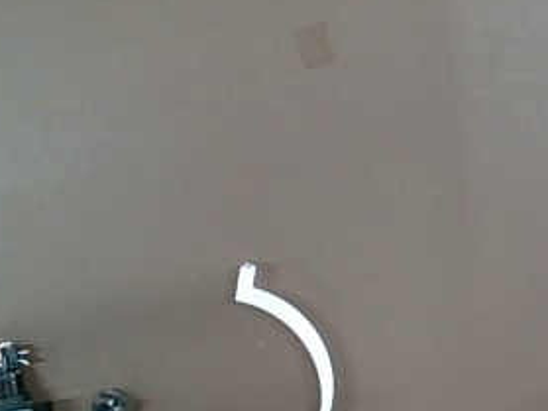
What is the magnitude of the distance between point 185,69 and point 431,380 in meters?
0.296

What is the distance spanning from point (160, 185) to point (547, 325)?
0.310 metres

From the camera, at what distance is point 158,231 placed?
0.590 meters

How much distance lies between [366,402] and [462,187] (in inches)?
7.12

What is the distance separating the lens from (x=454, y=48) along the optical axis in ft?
1.799

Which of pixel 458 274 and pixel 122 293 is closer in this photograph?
pixel 458 274

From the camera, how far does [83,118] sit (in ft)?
1.940

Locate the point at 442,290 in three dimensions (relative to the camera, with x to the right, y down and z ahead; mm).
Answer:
(128, 64, 563)

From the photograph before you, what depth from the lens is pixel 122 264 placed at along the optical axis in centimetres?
59.6

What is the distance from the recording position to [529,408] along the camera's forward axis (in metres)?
0.561

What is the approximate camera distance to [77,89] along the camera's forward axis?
1.936ft

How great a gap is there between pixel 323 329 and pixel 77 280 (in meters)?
0.190

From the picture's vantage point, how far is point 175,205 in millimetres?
587

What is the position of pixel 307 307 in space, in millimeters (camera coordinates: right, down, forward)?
(26, 78, 579)

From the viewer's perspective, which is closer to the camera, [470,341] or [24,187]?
[470,341]

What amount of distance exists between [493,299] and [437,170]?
0.108 metres

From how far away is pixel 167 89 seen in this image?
58.1 cm

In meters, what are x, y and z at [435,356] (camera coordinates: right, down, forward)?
(0.124, 0.116, 0.568)

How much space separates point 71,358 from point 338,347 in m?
0.207

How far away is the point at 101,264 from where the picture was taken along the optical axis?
1.964 feet
